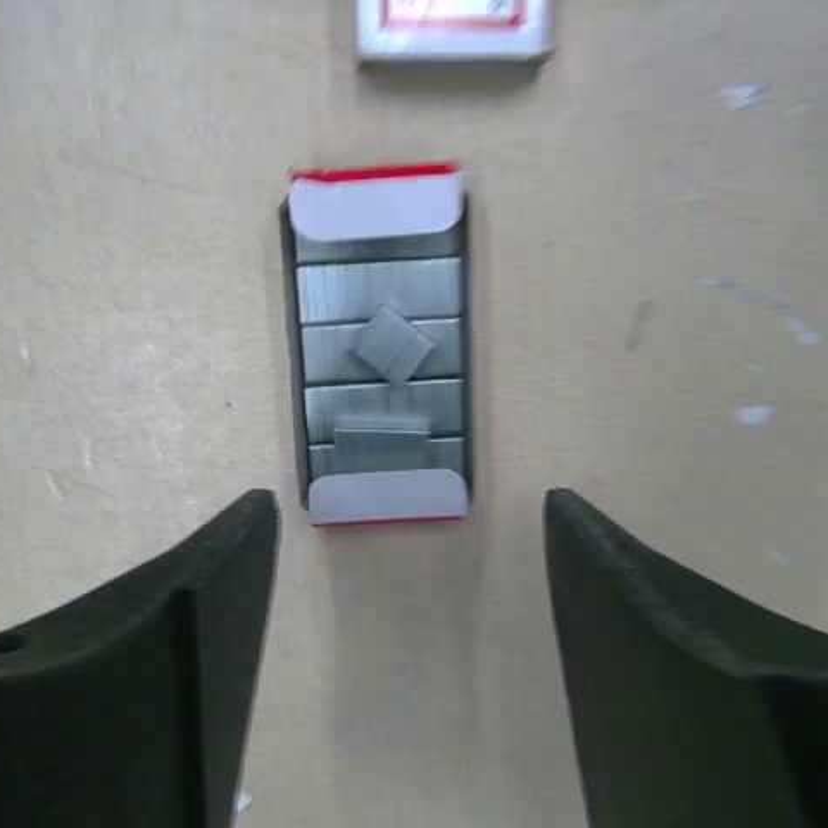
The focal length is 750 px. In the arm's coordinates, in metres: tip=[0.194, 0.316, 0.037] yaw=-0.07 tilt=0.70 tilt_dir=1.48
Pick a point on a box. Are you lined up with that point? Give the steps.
Box: at (375, 219)
Where the gripper would land if lowered vertically: (409, 479)
Error right in the image ≈ -0.007 m
Error up in the image ≈ 0.056 m
Image right, in the arm's axes = (cos(yaw), sin(yaw)) = (cos(-0.07), sin(-0.07)) = (0.998, -0.070)
Image up, in the arm's axes = (-sin(yaw), cos(yaw)) = (0.070, 0.998)
Move = error right × image right + error up × image up = -0.007 × (0.998, -0.070) + 0.056 × (0.070, 0.998) = (-0.003, 0.056) m
New position = tip + move = (0.194, 0.316) + (-0.003, 0.056) = (0.191, 0.372) m
Distance to move = √((-0.003)² + 0.056²) = 0.056 m
Lined up (within 0.02 m)? 0.056 ≥ 0.02, so no
